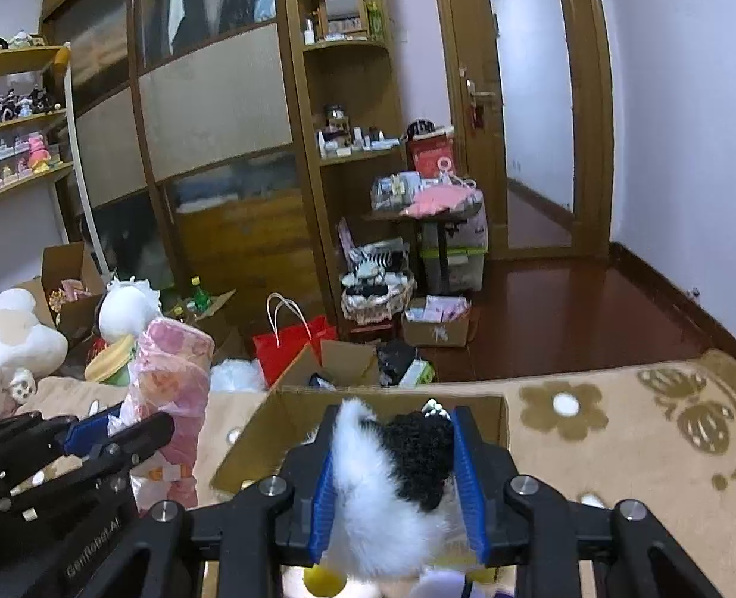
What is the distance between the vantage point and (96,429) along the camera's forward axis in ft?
0.47

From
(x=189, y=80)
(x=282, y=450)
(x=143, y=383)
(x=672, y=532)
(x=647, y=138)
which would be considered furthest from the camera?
(x=647, y=138)

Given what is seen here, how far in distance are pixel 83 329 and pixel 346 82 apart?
1373 millimetres

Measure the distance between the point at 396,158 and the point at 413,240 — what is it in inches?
14.78

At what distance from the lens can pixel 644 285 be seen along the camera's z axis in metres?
1.54

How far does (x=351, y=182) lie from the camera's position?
1.49 metres

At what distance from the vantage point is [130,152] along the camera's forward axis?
1.26 meters

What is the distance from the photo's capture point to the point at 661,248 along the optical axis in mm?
1374

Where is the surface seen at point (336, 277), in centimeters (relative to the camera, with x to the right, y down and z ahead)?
(-12.5, -8.5, 143.7)

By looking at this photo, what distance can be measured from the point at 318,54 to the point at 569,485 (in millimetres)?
1435

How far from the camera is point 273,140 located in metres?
1.22

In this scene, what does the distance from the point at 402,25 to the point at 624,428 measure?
6.154 ft

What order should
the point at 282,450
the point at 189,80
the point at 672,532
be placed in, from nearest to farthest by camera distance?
the point at 672,532
the point at 282,450
the point at 189,80

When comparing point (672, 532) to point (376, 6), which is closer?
point (672, 532)

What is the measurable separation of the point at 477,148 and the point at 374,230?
27.95 inches

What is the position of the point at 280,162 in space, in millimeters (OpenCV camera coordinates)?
(-351, -539, 1355)

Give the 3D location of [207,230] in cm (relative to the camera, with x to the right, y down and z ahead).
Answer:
(-70.5, -30.6, 148.7)

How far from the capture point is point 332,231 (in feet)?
4.50

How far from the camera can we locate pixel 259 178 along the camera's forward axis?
1394 millimetres

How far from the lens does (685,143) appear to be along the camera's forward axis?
3.401ft

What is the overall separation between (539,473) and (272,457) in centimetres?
28.9

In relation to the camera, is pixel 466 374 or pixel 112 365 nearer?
pixel 112 365
